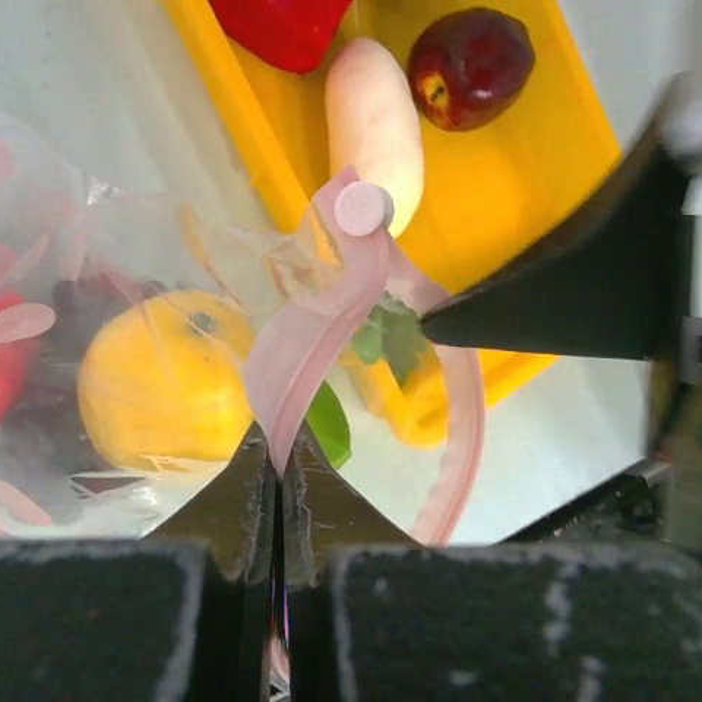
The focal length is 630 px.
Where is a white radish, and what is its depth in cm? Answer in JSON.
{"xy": [369, 103], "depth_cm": 37.5}
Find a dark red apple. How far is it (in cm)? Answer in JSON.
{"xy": [473, 54], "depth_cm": 39.1}
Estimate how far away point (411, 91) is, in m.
0.414
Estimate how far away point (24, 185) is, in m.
0.351
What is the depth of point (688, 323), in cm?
17.1
